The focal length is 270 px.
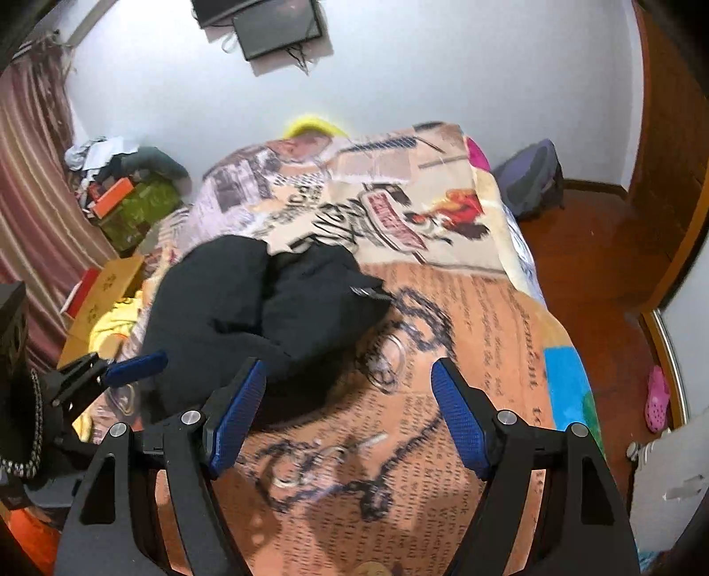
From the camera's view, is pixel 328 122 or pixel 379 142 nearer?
pixel 379 142

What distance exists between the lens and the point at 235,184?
61.4 cm

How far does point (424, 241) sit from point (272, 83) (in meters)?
1.270

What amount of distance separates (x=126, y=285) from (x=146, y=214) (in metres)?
0.886

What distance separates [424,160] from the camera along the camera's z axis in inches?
22.13

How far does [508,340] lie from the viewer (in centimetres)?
22.9

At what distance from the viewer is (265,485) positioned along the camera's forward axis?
0.168 meters

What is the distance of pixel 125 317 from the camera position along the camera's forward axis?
0.486 m

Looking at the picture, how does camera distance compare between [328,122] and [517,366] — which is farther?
[328,122]

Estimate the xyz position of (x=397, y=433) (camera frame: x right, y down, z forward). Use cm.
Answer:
(3.8, 10.3, 18.1)

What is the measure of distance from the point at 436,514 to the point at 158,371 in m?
0.232

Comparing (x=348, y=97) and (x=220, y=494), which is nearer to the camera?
(x=220, y=494)

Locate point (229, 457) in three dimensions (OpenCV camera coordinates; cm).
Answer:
(-3.5, 4.9, 6.6)

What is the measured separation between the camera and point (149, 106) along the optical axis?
3.400 feet

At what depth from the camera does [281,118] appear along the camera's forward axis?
119.5cm

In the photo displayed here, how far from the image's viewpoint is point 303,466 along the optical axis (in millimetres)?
174

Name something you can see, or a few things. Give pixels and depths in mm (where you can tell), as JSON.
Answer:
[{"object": "bedspread", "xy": [465, 336], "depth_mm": 233}, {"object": "purple backpack", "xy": [531, 177], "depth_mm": 970}, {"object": "screen", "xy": [275, 26]}]

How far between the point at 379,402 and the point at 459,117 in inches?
56.51
